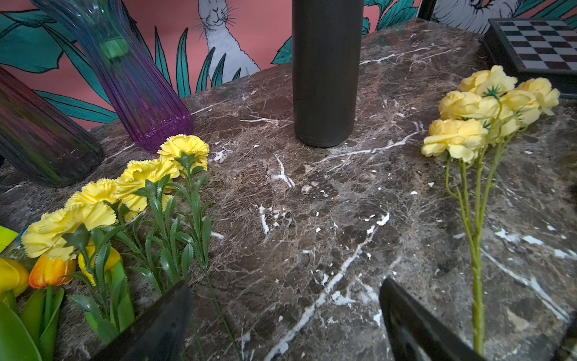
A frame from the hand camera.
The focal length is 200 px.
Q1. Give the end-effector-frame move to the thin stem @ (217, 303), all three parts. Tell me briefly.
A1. Should be 2.7 inches left, 4.5 inches down and 2.6 inches forward.

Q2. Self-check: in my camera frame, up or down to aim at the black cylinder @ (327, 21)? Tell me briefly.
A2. Up in the wrist-cam view.

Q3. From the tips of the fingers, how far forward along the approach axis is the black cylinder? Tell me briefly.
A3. About 7.7 inches.

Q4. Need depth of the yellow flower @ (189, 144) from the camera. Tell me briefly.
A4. The camera is 11.5 inches from the yellow flower @ (189, 144).

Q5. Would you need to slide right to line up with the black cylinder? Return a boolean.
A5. true

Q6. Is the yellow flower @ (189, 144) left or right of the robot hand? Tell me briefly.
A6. Left for the yellow flower @ (189, 144).

